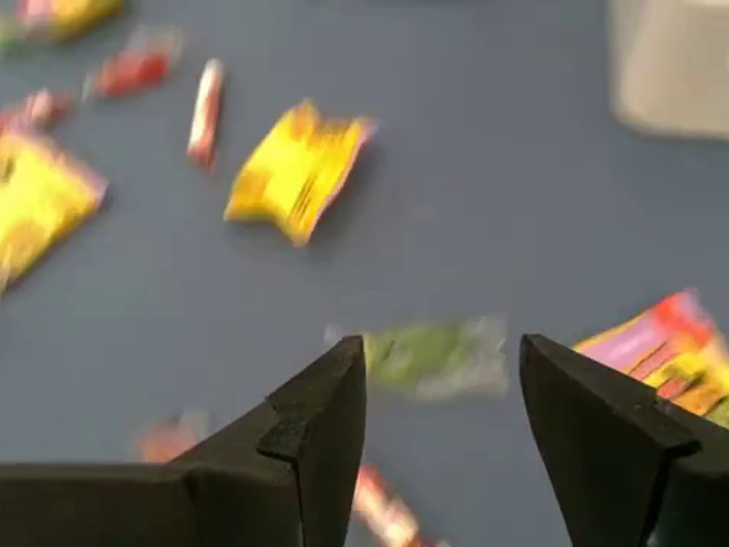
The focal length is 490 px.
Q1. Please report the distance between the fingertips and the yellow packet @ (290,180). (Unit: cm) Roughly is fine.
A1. 16 cm.

